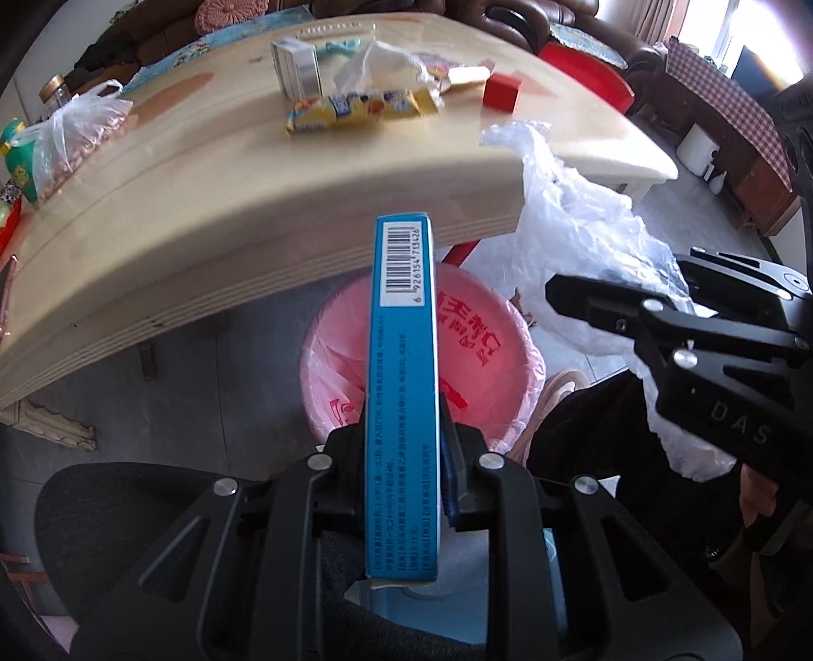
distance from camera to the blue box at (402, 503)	66 mm
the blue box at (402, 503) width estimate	18 mm
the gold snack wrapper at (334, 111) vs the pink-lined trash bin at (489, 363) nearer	the gold snack wrapper
